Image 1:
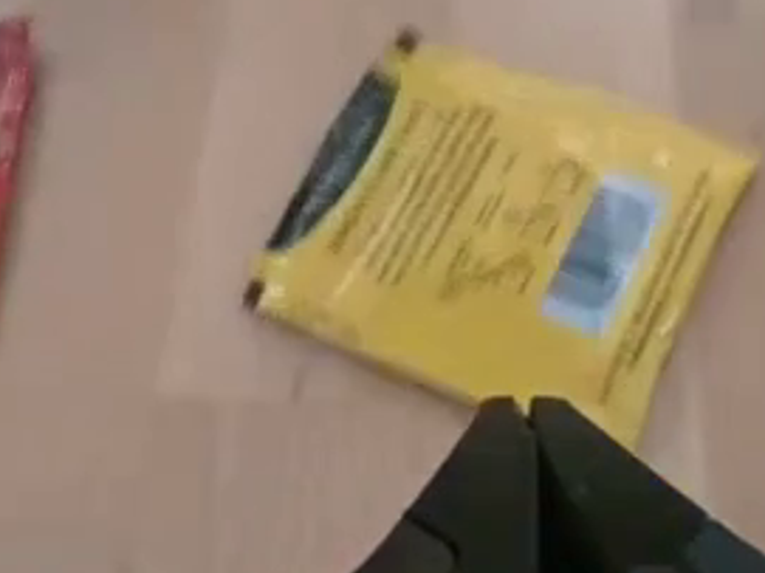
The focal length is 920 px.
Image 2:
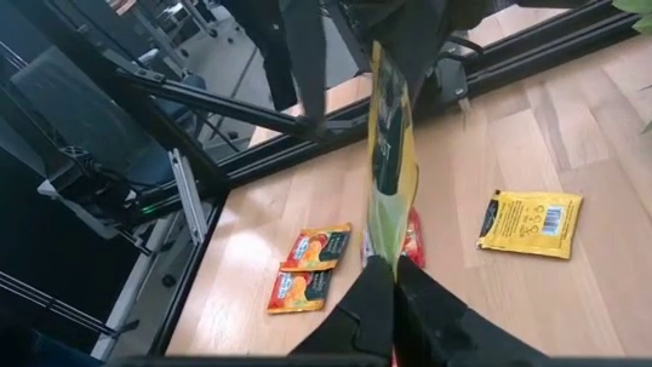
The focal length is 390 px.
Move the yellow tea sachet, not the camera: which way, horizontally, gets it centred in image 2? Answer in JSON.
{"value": "left"}
